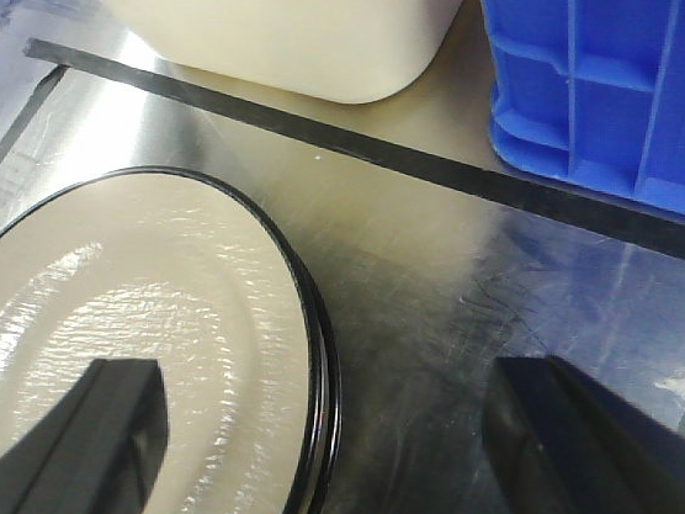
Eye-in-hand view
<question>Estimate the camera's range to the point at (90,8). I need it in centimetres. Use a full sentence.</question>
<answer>The camera is separated from the point at (90,8) by 50.2 centimeters.</answer>
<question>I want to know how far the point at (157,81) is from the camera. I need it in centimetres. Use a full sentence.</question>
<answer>The estimated depth of the point at (157,81) from the camera is 42.9 centimeters.</answer>
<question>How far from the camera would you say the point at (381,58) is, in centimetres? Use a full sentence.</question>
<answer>The point at (381,58) is at a depth of 32.3 centimeters.</answer>
